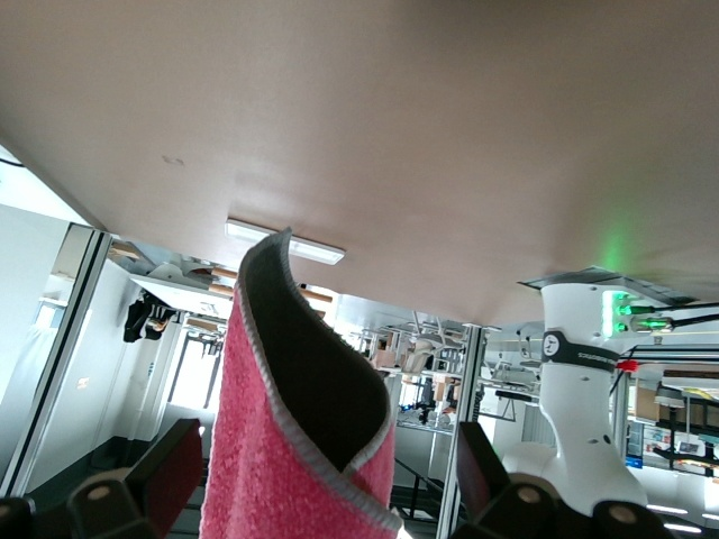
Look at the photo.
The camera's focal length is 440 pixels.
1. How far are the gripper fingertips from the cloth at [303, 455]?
1.6 cm.
